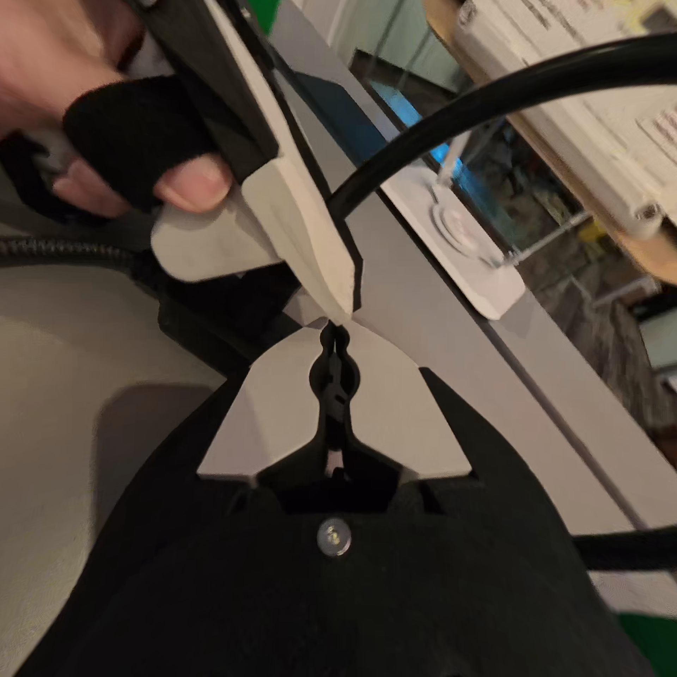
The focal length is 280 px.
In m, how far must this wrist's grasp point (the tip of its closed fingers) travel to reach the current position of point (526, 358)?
0.270

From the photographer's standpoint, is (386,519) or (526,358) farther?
(526,358)

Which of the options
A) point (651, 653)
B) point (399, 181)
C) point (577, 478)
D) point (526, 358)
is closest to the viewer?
point (651, 653)

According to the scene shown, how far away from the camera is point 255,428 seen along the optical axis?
0.075m

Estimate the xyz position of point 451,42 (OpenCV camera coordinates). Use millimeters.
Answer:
(94, -244, 235)

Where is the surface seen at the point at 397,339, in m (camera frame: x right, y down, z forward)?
(0.047, 0.001, 0.225)

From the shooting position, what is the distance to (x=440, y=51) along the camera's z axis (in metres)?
3.648

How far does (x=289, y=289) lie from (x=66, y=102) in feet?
0.256

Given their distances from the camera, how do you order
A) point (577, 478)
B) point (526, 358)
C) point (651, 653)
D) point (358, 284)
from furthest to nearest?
1. point (526, 358)
2. point (577, 478)
3. point (651, 653)
4. point (358, 284)

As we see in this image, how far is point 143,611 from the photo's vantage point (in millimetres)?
42

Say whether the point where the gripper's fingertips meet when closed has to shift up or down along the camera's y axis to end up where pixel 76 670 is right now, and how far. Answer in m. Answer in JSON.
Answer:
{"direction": "down", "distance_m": 0.050}

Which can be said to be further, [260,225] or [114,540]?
[260,225]

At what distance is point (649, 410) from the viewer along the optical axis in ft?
8.075

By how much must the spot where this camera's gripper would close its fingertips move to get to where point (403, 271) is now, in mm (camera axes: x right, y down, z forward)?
(64, -58, 128)

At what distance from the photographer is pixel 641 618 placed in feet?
0.629

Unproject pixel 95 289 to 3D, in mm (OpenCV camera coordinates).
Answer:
(-117, -24, 137)

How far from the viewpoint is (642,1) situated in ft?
0.599

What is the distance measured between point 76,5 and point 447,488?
16.1 cm

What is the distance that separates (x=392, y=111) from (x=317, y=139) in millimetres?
3240

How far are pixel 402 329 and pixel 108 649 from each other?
21.8cm

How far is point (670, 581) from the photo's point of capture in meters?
0.254

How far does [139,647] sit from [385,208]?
0.340 meters

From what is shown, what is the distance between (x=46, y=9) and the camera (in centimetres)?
7.3

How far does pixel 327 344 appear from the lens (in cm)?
11.7

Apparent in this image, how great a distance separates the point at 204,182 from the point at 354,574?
0.097 metres

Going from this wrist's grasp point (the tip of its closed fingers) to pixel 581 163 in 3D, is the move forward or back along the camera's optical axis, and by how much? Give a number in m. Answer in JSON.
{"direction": "forward", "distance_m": 0.057}
